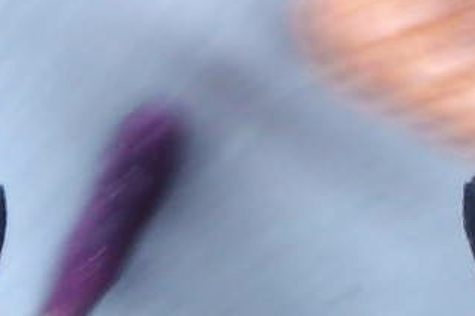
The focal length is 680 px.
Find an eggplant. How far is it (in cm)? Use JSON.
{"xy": [111, 229], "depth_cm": 38.9}
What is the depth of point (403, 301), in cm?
35.7
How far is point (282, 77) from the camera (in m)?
0.425
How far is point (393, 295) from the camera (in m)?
0.360
